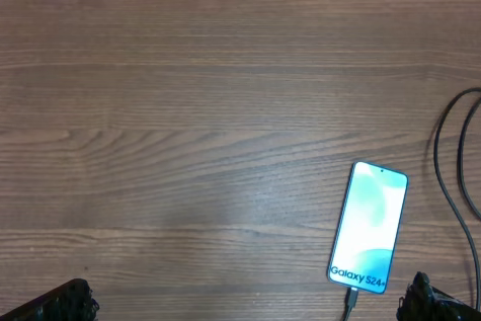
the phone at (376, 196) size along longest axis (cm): 15.6
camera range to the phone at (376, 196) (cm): 42.3
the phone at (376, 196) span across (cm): 7.5
